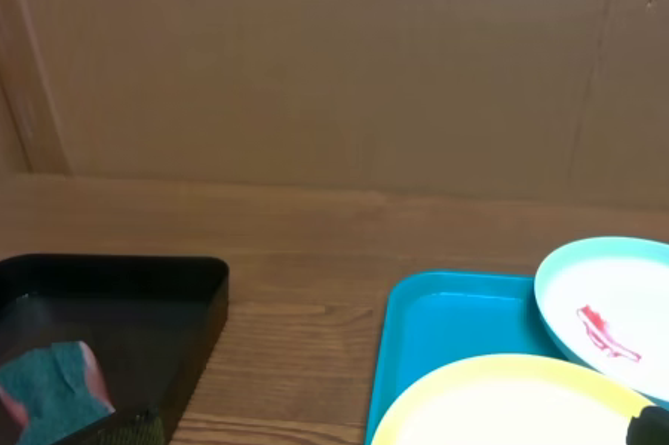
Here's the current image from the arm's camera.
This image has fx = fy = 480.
Prompt: Taking x to grow rightward, would the offset dx = x_centre - x_object for the yellow-green plate near (500,444) be negative or positive?
Response: negative

Prompt: To centre the yellow-green plate near (500,444) in a zoomed-in view, which direction should the view window pan, right or left?
Response: right

